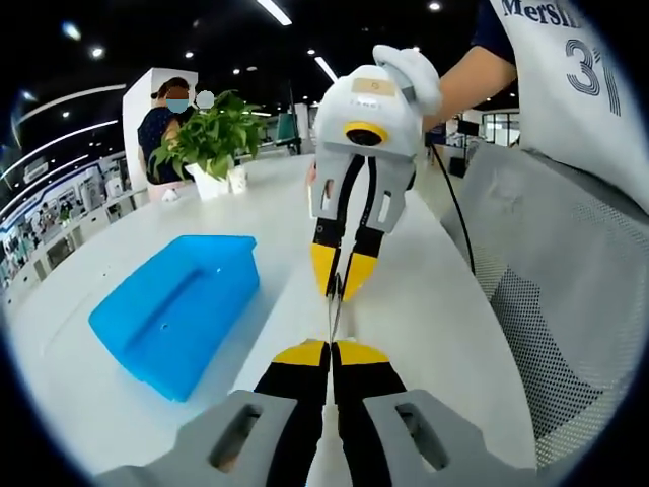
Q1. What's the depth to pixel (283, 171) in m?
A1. 0.922 m

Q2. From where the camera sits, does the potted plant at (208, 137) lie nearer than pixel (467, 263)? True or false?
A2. False

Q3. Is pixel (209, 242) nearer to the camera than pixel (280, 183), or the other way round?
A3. Pixel (209, 242)

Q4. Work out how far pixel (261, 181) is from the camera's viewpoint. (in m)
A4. 0.768 m

